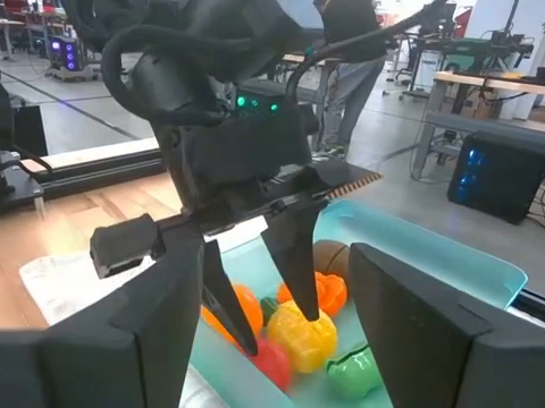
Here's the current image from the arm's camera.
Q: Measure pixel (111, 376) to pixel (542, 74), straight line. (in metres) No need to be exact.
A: about 3.2 meters
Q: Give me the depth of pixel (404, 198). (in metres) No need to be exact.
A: about 2.9 meters
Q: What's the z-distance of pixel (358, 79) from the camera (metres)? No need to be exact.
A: about 3.2 meters
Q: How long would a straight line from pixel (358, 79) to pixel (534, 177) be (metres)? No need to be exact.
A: about 1.4 meters
